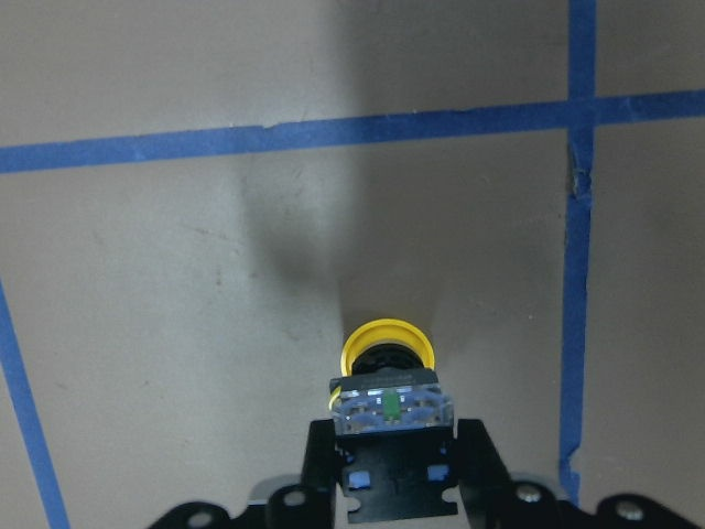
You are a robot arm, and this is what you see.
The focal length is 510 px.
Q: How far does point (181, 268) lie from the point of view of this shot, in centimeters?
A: 20.9cm
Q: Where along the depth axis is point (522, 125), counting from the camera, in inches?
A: 7.6in
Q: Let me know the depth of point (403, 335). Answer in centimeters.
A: 20.8cm
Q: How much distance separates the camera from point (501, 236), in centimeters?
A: 20.6cm
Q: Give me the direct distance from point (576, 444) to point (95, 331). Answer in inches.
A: 8.6in
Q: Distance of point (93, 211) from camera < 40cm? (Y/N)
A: Y
